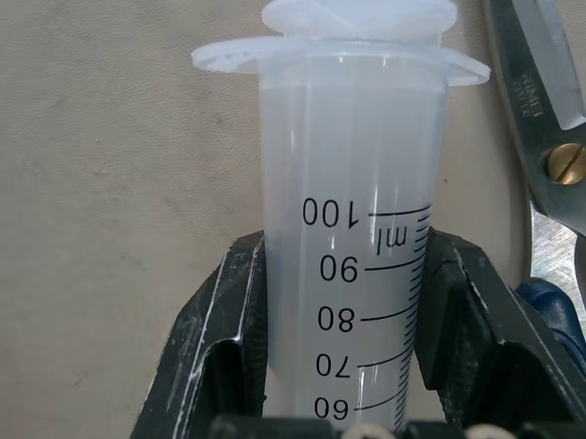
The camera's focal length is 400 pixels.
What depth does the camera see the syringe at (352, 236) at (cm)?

The syringe at (352, 236) sits about 7.3 centimeters away.

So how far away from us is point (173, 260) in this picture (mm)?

120 millimeters.

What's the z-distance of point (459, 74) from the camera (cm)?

It's roughly 8.0 centimeters from the lens.

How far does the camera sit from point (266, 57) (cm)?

About 7.2 centimeters.

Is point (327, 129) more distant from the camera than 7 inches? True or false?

false

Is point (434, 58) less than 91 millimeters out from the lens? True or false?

true

